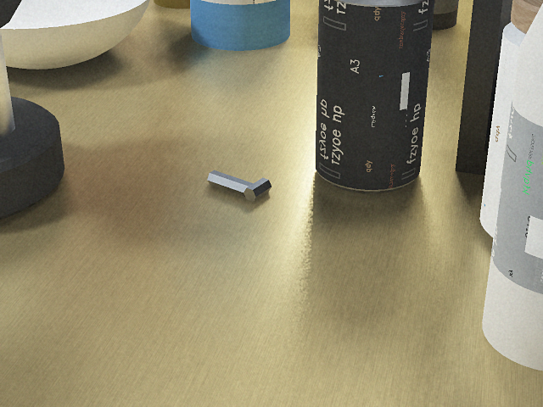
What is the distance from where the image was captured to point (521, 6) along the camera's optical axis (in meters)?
0.44

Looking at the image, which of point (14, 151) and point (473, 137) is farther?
point (473, 137)

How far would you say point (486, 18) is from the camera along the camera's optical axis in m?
0.53

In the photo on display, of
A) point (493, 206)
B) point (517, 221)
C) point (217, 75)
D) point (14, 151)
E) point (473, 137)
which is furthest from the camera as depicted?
point (217, 75)

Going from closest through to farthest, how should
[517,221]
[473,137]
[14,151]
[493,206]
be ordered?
[517,221]
[493,206]
[14,151]
[473,137]

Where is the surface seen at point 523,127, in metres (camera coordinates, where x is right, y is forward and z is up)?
(0.102, 0.371, 0.031)

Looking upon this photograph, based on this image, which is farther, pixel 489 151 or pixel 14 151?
pixel 14 151

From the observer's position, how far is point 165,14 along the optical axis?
0.87m

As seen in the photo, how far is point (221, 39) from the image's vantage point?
2.555 ft

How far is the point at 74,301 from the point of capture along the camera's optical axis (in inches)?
18.01

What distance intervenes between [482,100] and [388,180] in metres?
0.08

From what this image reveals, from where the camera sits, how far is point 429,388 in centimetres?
39.9

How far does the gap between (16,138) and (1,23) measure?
0.08 meters

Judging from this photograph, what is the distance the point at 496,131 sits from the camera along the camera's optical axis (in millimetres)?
478

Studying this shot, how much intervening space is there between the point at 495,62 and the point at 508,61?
0.311 ft

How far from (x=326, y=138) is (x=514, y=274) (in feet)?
0.60

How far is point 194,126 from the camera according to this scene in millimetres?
643

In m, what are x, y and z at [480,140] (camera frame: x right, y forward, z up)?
(0.129, 0.567, 0.039)

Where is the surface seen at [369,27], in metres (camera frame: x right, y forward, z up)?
(0.054, 0.502, 0.096)

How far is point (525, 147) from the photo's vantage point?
373 millimetres

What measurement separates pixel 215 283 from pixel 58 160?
149 millimetres

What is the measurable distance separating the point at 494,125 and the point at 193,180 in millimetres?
191
